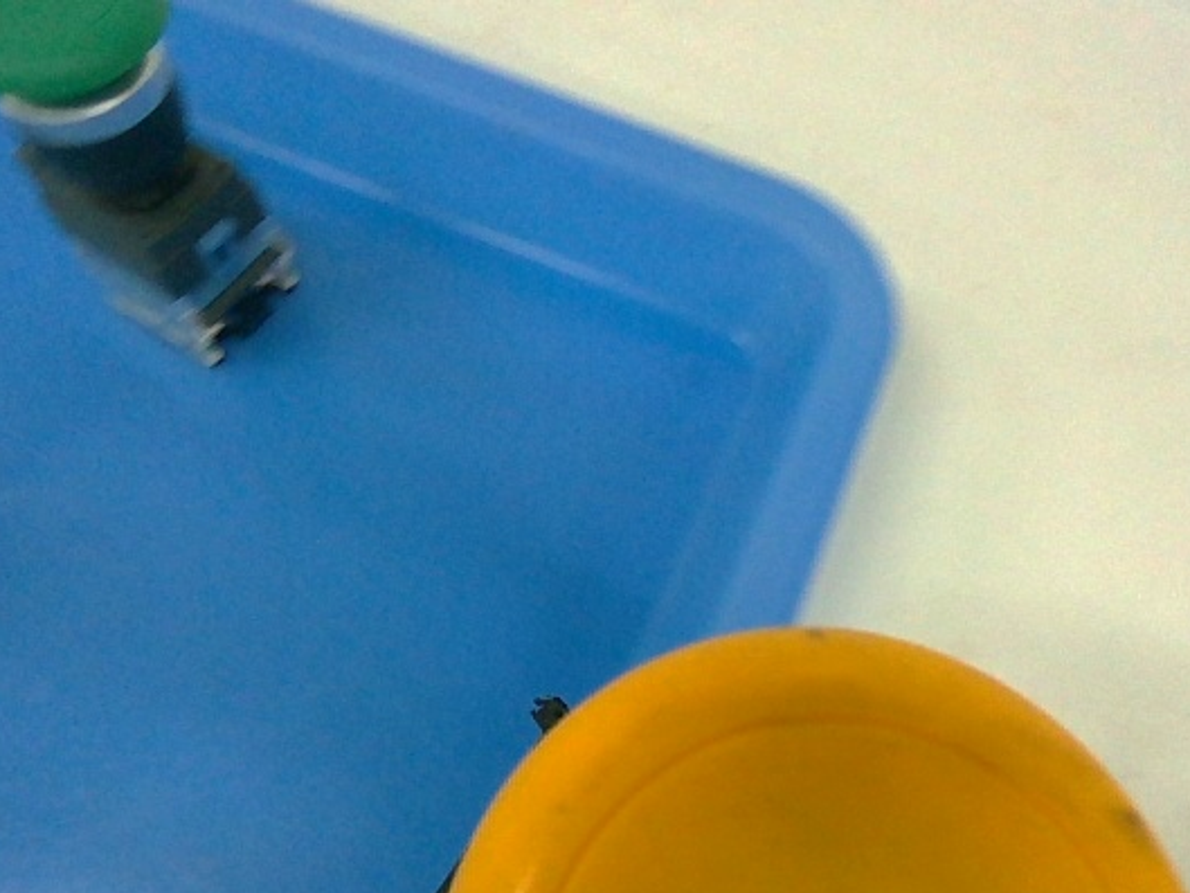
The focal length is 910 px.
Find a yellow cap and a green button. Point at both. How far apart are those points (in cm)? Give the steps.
Yellow cap: at (801, 853), depth: about 6.7 cm
Green button: at (37, 50), depth: about 13.9 cm
Difference across the image: about 14.4 cm
Depth difference = 13.9 - 6.7 = 7.2 cm
Straight-line distance = sqrt(difference across the image^2 + depth difference^2) = sqrt(14.4^2 + 7.2^2) = 16.1 cm
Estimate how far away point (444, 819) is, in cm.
17.0
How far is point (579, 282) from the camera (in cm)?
21.8
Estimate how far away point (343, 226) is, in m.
0.22
